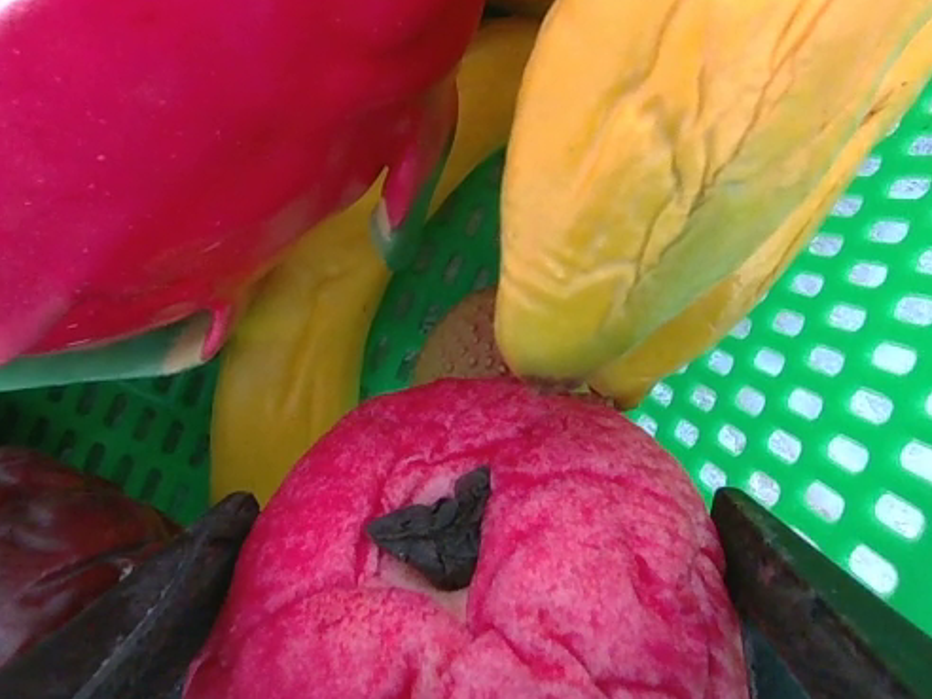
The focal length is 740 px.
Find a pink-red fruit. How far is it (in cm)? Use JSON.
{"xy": [576, 620], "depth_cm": 6.5}
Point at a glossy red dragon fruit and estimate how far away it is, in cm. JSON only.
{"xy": [141, 52], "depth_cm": 5.8}
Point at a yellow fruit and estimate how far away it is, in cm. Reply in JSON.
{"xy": [747, 52], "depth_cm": 5.3}
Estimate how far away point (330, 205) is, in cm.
8.8
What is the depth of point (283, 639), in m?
0.066
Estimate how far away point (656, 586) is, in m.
0.069
